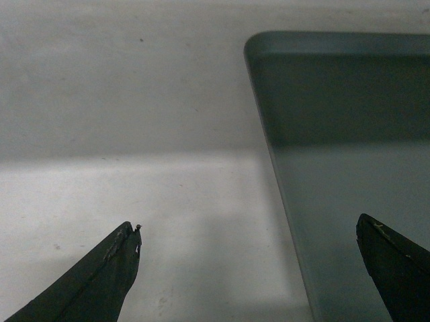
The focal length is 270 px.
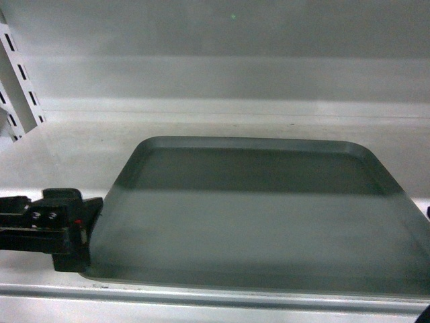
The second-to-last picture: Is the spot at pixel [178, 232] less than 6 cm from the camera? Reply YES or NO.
NO

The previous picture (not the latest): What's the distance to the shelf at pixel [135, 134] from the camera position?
approximately 17.1 cm

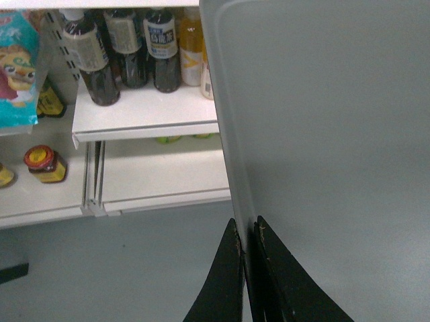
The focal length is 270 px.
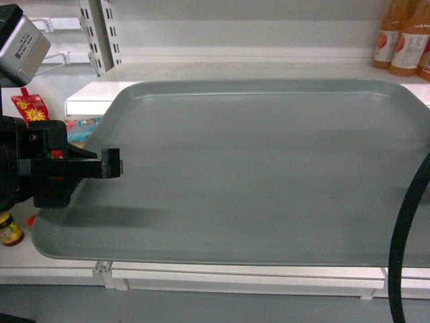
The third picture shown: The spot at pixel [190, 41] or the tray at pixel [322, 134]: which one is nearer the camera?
the tray at pixel [322, 134]

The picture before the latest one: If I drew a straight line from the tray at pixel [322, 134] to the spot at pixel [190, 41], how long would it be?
approximately 51.9 cm

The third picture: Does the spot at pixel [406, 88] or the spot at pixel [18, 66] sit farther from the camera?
the spot at pixel [18, 66]

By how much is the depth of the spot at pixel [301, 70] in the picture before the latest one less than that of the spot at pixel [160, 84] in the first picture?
6.2 cm

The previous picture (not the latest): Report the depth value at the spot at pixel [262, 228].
approximately 8.7 cm

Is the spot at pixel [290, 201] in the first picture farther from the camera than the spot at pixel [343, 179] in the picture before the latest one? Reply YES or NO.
YES

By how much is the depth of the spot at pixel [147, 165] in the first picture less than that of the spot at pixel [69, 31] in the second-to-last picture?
32.4 cm

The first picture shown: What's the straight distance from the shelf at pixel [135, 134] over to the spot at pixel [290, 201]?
approximately 10.2 cm

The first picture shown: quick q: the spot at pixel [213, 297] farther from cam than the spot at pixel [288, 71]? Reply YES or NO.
NO

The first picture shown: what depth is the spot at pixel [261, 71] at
approximately 21.3 cm

